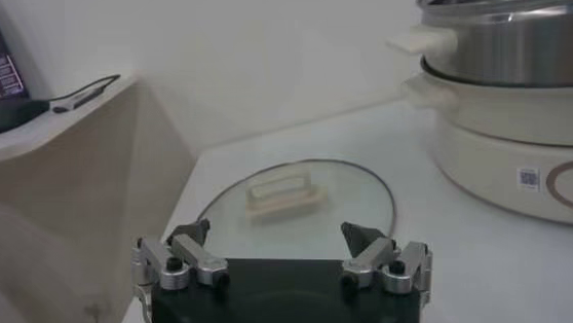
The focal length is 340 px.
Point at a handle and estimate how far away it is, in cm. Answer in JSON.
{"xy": [424, 39], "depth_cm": 33.1}
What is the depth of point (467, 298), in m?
0.294
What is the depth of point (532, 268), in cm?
30.0
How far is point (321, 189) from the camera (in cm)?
43.9
